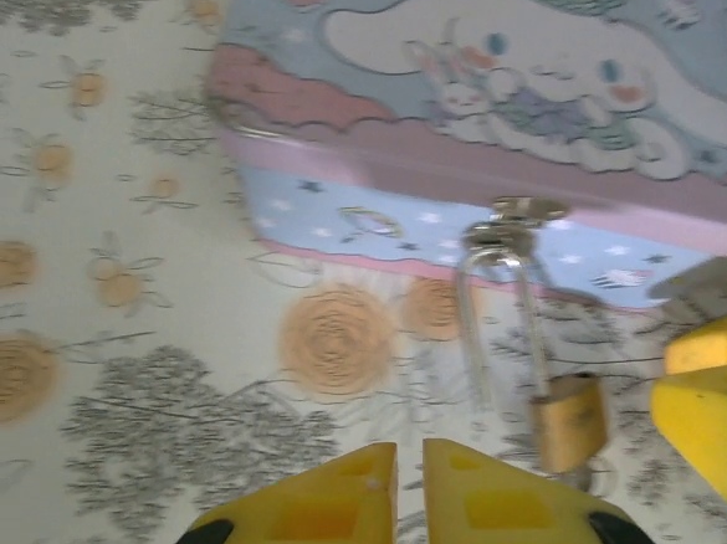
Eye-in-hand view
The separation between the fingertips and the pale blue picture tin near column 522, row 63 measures 0.110 m.
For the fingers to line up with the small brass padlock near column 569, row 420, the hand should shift 0.053 m to the right.
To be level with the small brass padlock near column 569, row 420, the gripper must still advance 0.054 m.
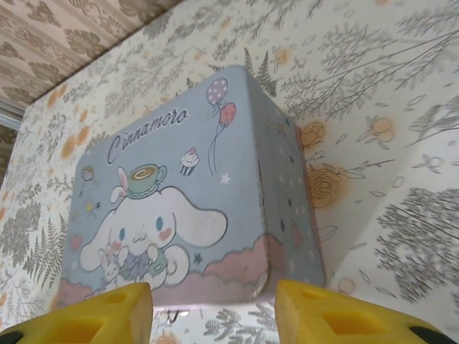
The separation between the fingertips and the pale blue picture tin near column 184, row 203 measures 0.078 m.
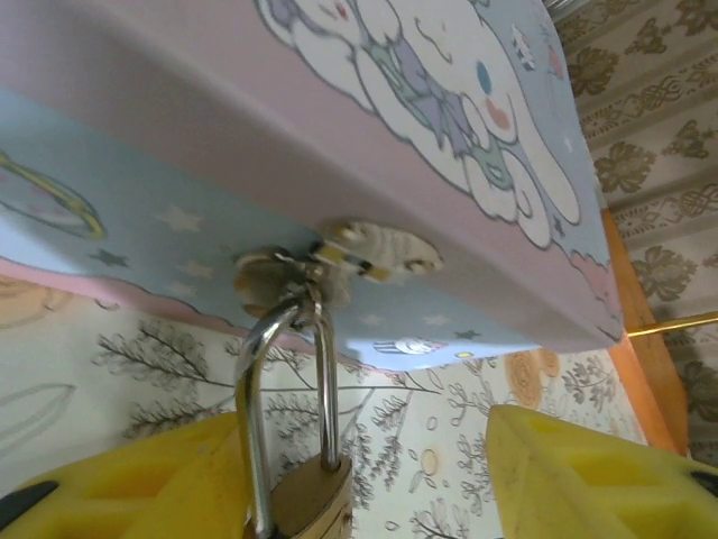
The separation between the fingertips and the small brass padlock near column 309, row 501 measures 0.021 m.
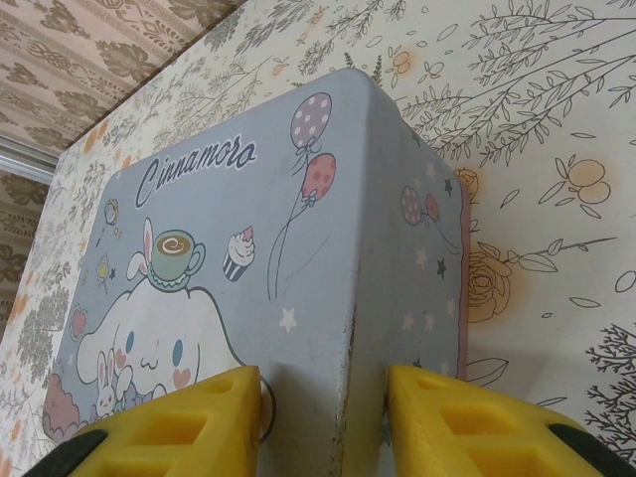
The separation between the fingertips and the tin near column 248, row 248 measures 0.042 m.
